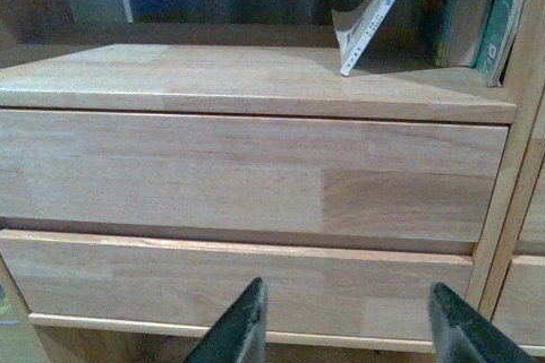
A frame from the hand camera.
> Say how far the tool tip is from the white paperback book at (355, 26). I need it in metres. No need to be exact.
0.42
